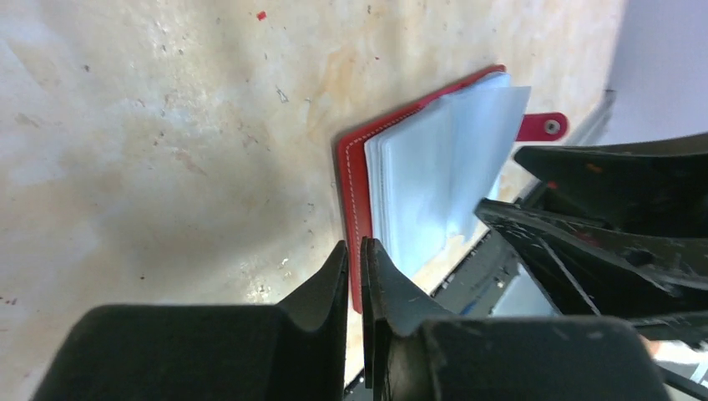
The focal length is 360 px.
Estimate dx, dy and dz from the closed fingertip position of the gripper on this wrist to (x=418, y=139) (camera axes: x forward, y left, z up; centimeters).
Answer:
(3.2, -2.9, 5.0)

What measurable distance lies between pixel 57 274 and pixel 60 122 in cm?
3.9

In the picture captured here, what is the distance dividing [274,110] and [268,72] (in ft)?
0.04

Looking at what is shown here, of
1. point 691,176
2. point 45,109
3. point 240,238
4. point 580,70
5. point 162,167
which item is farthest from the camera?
point 580,70

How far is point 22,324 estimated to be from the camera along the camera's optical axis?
89 millimetres

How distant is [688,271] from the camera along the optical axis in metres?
0.13

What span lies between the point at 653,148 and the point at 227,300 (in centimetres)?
20.9

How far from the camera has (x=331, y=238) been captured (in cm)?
16.8

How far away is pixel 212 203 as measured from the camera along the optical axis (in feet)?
0.39

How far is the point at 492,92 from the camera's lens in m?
0.23

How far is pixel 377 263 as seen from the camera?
11.6 cm

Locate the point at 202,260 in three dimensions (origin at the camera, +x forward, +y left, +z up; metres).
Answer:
(0.122, 0.053, -0.020)

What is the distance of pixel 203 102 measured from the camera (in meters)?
0.11

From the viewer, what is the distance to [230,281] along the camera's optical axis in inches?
5.23

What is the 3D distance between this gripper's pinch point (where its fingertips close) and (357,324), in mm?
80

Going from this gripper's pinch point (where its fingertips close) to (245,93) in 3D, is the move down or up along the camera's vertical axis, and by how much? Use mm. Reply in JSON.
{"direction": "up", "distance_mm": 54}

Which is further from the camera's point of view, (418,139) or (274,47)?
(418,139)

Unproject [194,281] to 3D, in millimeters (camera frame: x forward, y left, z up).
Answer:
(122, 56, -27)

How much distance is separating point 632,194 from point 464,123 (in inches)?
3.84

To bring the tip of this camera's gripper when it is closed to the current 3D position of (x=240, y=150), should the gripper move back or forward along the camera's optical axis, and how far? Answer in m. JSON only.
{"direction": "back", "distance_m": 0.029}

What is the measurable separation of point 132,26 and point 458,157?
0.19 m

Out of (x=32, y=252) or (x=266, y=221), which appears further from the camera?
(x=266, y=221)

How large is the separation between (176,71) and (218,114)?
0.02m

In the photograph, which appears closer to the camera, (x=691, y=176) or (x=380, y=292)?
(x=380, y=292)

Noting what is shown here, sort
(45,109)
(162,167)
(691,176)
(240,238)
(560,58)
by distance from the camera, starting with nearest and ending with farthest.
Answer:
(45,109) → (162,167) → (240,238) → (691,176) → (560,58)

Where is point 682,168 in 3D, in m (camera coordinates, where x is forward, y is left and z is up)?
(0.167, -0.151, 0.015)

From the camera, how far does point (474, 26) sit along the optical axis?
0.685 ft
